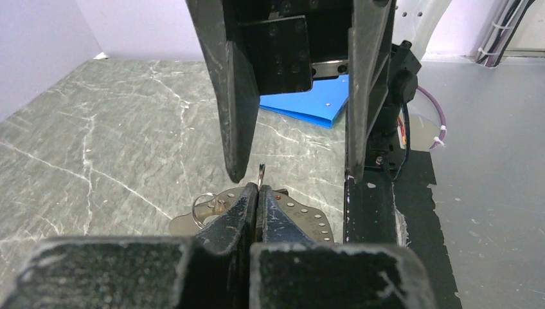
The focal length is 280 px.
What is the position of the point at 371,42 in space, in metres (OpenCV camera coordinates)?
(0.044, -0.049, 0.120)

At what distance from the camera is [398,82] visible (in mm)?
364

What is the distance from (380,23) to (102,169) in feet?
1.578

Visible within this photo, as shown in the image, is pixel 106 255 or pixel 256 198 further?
pixel 256 198

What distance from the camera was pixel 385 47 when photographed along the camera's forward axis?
0.493ft

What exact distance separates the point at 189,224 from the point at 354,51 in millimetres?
316

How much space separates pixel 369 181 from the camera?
0.402m

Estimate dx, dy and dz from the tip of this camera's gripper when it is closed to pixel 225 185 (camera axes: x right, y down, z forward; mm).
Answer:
(-64, 26, 268)

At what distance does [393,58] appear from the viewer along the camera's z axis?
35.8 centimetres

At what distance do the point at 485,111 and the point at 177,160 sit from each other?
54.6cm

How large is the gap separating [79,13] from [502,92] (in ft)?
3.330

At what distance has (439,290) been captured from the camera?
291 millimetres

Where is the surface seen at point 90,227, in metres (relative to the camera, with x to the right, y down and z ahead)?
(-0.251, 0.099, 0.382)

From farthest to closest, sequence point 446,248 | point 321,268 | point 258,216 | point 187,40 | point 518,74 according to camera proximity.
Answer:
point 187,40 → point 518,74 → point 446,248 → point 258,216 → point 321,268

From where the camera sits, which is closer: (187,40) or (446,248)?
(446,248)

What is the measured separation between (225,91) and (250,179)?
0.973ft

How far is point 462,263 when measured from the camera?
1.014ft

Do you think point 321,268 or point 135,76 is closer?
point 321,268

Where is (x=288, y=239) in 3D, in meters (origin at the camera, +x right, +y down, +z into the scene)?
(0.005, 0.023, 0.077)

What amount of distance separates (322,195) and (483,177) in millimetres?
229

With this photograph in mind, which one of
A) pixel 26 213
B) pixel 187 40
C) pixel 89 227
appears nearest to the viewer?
pixel 89 227

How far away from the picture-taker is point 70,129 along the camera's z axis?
0.546 meters

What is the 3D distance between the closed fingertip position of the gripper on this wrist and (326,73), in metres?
0.089

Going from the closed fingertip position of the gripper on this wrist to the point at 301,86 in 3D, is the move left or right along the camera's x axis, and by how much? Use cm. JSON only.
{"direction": "right", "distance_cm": 2.6}

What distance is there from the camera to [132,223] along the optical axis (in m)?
0.382

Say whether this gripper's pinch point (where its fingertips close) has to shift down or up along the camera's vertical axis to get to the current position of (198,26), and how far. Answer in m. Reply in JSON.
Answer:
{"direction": "up", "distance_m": 0.081}

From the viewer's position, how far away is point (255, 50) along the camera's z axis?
0.546 ft
